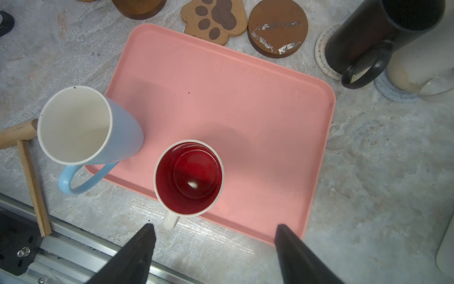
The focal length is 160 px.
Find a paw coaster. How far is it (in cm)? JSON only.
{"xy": [215, 20], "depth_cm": 32.1}
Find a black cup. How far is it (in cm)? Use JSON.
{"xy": [385, 24], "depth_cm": 19.4}
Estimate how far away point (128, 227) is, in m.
0.268
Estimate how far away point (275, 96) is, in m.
0.300
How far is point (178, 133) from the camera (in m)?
0.290
